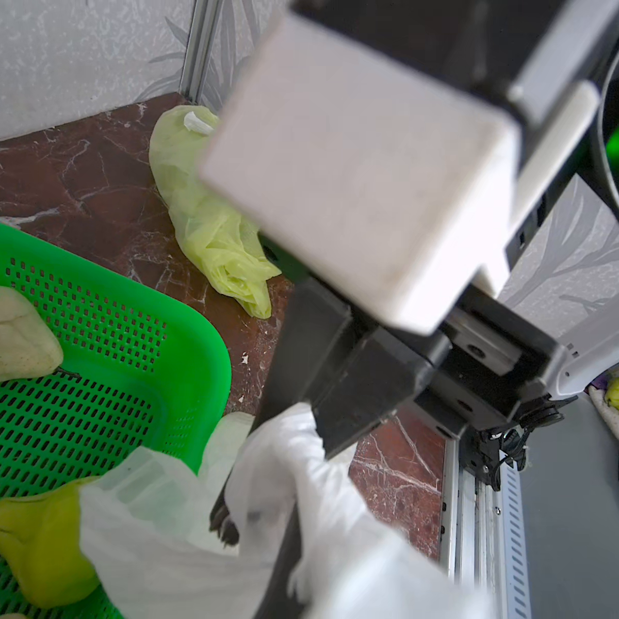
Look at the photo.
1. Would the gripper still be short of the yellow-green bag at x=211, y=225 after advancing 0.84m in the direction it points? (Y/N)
N
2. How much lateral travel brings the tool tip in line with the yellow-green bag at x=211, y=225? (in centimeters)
13.5cm left, approximately.
